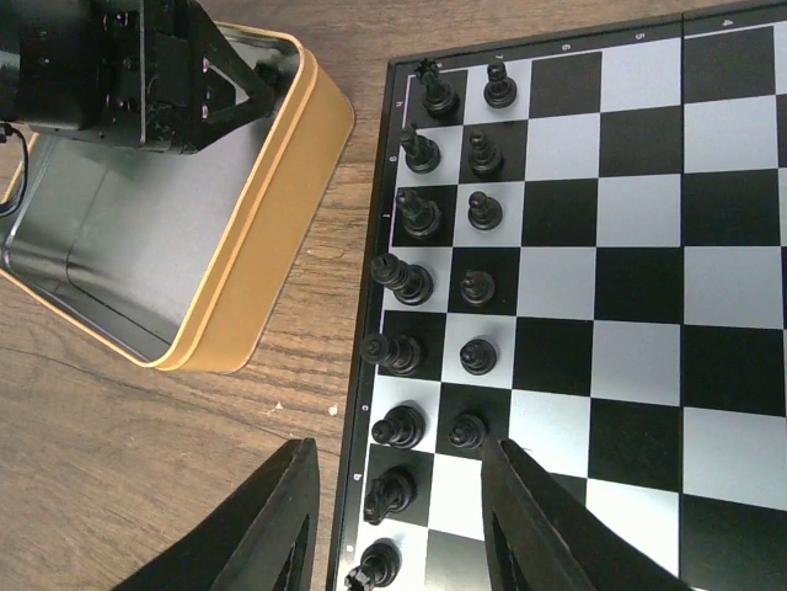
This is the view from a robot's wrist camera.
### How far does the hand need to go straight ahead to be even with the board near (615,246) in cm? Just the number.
12.0

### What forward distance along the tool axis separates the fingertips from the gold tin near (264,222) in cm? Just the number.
16.6

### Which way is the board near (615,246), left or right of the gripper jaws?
right

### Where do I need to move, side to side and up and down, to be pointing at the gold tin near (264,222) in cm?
6.8 to the left / 0.1 up

